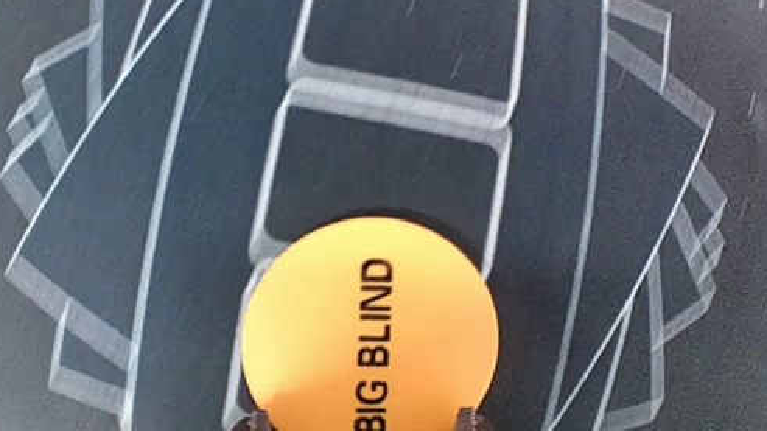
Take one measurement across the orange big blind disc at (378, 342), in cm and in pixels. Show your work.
True span ≈ 4.7 cm
Endpoints: (241, 342), (497, 342)
Span in the image = 497 - 241 = 256 px
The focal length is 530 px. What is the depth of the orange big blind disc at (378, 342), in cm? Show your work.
Distance = focal length × true span / span in the image = 530 × 4.7 / 256 = 9.7 cm
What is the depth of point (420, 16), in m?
0.107
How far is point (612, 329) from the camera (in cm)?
10.2
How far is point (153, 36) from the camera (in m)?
0.103
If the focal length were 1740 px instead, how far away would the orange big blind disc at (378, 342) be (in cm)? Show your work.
Distance = focal length × true span / span in the image = 1740 × 4.7 / 256 = 31.9 cm
